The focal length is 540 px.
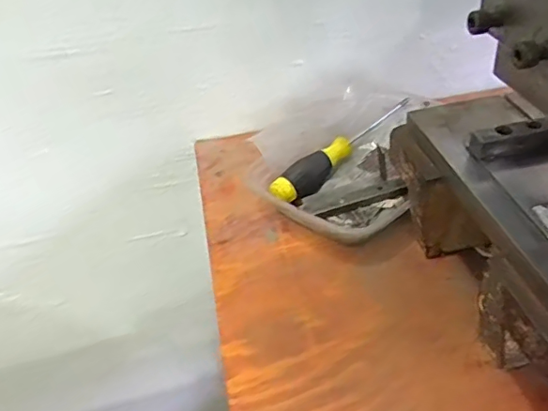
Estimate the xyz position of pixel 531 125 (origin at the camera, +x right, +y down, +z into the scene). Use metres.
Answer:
(0.174, -0.054, 0.356)

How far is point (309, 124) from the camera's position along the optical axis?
1.733 ft

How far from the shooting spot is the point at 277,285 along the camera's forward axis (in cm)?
42.6

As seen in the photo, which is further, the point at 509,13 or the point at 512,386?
the point at 512,386

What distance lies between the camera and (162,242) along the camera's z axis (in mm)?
723

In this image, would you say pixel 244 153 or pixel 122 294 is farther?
pixel 122 294

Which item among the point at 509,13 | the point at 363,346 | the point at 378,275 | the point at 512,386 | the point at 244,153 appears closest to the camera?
the point at 509,13

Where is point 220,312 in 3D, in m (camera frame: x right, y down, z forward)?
(-0.040, 0.081, 0.412)

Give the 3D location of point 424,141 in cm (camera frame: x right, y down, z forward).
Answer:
(11.1, -4.7, 39.3)

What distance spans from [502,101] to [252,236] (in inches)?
9.17

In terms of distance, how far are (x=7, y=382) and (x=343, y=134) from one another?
2.016 ft

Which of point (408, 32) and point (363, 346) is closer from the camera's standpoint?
point (363, 346)

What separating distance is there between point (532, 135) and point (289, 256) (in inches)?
8.16

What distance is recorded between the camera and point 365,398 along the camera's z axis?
33.9cm

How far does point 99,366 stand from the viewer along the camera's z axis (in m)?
0.846

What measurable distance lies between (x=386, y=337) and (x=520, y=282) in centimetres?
11.1

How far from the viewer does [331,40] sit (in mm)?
582

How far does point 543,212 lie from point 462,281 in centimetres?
11.7

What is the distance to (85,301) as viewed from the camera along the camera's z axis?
757 millimetres

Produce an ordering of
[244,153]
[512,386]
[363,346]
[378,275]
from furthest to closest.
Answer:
1. [244,153]
2. [378,275]
3. [363,346]
4. [512,386]

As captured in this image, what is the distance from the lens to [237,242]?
0.470m

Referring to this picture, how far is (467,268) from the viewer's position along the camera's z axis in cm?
42.3

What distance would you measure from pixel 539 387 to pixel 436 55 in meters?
0.400
